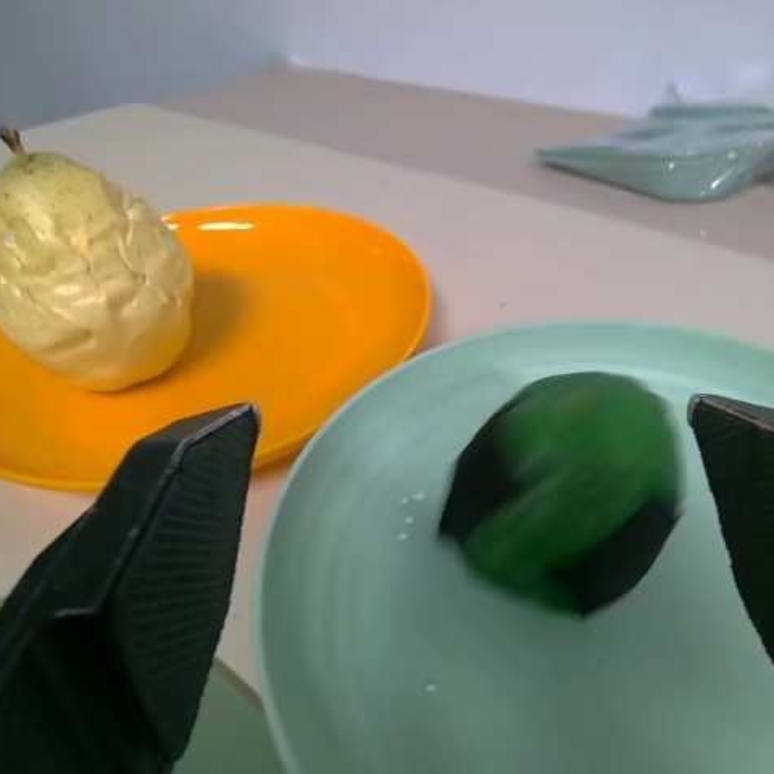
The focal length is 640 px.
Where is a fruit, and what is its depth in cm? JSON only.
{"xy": [571, 494], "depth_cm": 13.9}
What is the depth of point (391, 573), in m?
0.168
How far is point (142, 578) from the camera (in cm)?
6.2
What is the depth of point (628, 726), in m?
0.132
